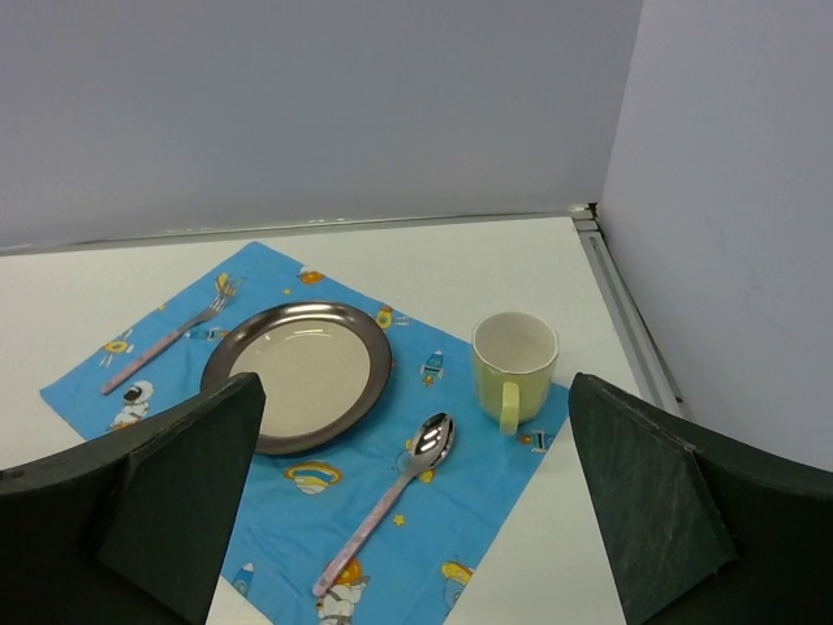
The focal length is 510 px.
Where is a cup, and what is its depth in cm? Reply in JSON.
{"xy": [513, 344], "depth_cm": 53.7}
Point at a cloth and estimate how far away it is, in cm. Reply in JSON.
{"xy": [305, 501], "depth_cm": 50.7}
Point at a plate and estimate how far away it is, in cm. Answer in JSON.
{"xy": [319, 354], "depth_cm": 63.0}
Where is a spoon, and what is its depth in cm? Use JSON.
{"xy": [432, 442], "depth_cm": 52.6}
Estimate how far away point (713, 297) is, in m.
0.531
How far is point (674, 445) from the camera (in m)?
0.087
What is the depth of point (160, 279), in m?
0.777
